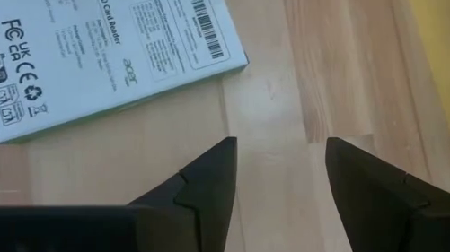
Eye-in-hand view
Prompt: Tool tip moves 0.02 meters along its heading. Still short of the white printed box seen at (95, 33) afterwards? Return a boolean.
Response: True

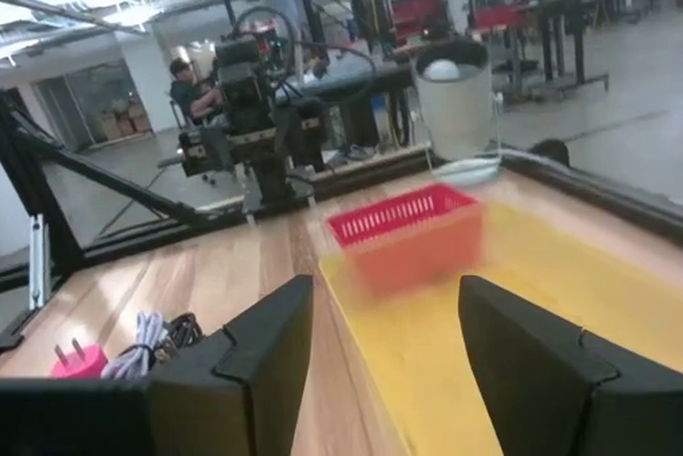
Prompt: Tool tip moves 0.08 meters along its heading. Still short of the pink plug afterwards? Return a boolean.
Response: True

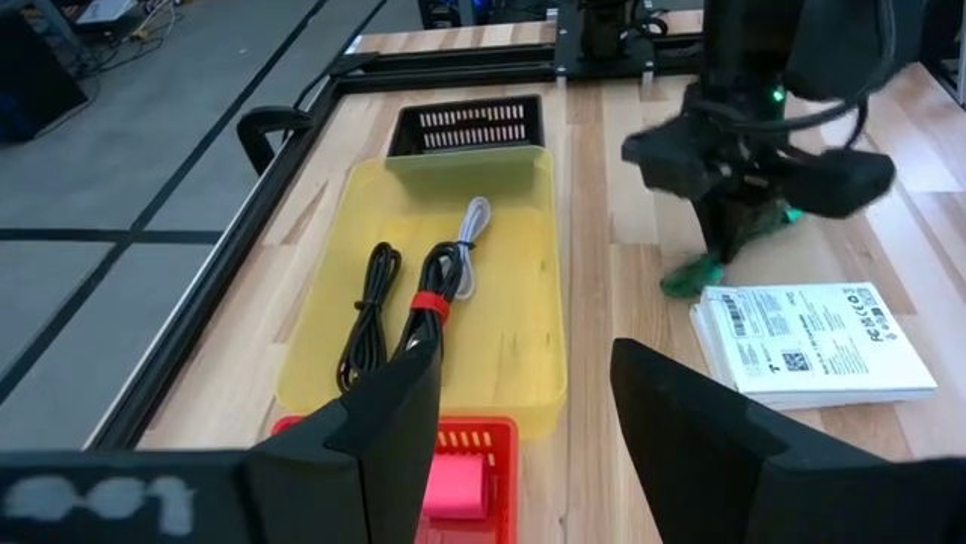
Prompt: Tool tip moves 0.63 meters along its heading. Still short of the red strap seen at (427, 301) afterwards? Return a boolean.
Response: False

